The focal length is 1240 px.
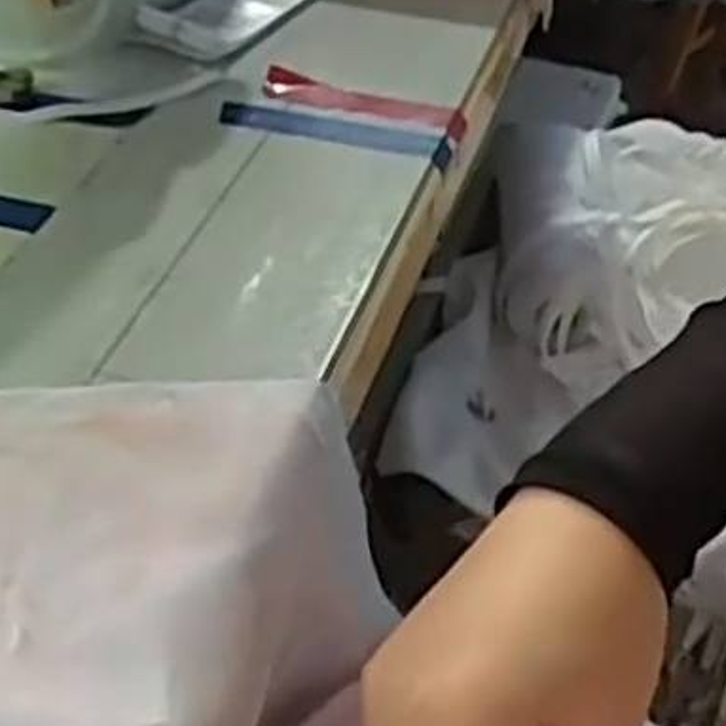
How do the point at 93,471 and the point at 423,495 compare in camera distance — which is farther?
the point at 423,495

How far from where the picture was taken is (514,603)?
11.75 inches

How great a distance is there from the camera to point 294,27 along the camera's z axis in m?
0.57

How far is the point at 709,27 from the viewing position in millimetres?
1899

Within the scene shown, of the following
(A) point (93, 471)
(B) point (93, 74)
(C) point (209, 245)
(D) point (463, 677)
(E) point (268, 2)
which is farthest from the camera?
(E) point (268, 2)

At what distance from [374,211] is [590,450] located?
0.16 metres

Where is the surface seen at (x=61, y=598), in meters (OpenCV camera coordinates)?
(-0.075, 0.058, 0.321)

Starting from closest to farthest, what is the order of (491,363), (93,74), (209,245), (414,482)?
(209,245)
(93,74)
(414,482)
(491,363)

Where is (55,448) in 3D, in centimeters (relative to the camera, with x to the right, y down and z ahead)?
(-8.6, 2.4, 36.0)

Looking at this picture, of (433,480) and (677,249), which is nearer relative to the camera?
(433,480)

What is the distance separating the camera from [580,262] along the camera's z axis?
770 millimetres

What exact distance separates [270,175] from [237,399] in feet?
0.40

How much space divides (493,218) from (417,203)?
1.297 ft

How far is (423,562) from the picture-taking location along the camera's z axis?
2.208 ft

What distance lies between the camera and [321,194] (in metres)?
0.46

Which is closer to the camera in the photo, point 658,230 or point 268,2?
point 268,2

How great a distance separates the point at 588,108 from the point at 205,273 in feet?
3.29

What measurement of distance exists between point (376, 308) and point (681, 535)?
5.45 inches

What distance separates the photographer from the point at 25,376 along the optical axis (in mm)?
381

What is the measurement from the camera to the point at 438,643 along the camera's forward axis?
1.006 ft

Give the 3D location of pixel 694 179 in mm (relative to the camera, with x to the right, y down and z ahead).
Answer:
(235, -130, 861)

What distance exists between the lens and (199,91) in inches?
20.28

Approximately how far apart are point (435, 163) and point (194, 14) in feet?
0.47
